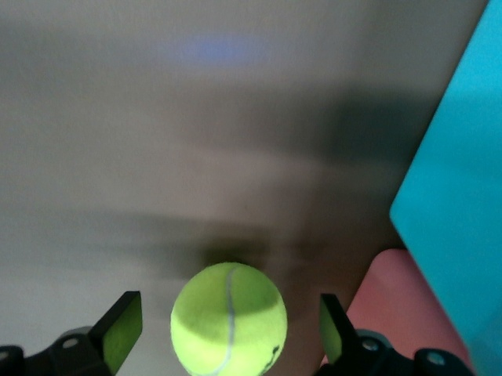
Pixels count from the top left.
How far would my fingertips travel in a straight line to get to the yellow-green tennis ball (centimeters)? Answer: 2.4 cm.
